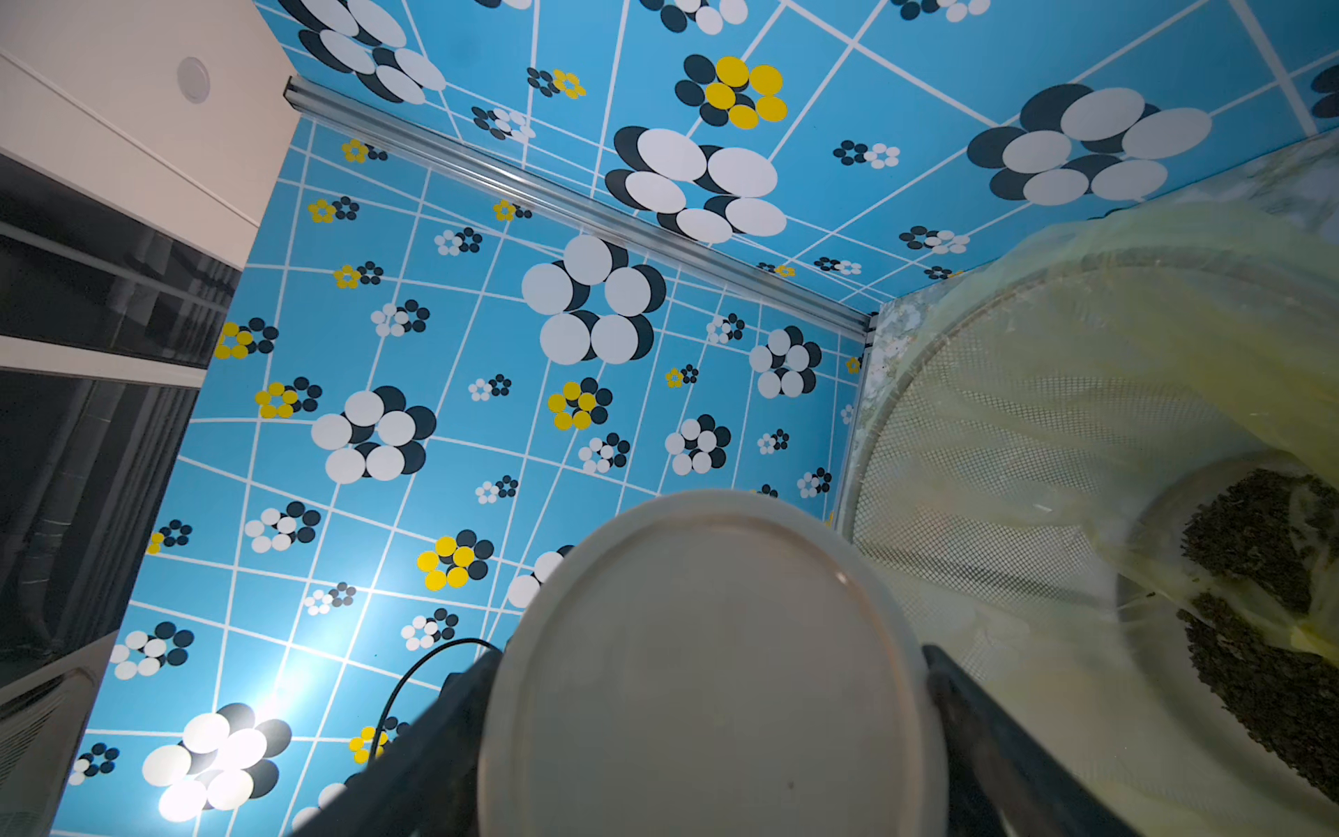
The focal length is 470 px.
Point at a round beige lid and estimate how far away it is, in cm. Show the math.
Location: (750, 667)
Endpoints: (501, 664), (924, 664)
Size in the image = 924 - 501 = 423 px
Actual size ≈ 7.3 cm
Distance = focal length × actual size / size in the image = 470 × 7.3 / 423 = 8.1 cm
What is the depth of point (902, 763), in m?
0.08
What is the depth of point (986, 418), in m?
0.33
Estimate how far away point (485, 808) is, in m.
0.07
